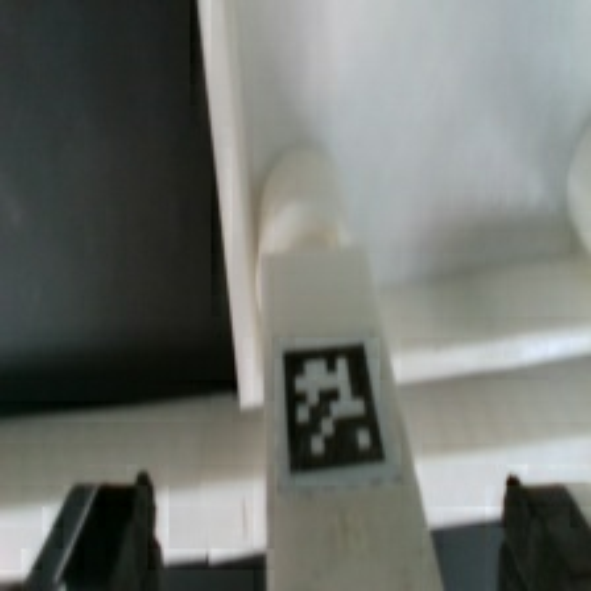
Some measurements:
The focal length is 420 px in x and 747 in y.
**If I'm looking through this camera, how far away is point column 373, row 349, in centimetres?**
Roughly 9.9 centimetres from the viewpoint.

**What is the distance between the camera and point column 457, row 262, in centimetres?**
The depth is 16.5 centimetres.

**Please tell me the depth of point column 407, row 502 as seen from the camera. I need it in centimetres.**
It's roughly 8.1 centimetres from the lens.

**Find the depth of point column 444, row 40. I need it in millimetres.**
I'd estimate 141 millimetres.

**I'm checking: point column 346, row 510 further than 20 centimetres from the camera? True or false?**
false

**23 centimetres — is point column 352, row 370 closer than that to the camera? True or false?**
true

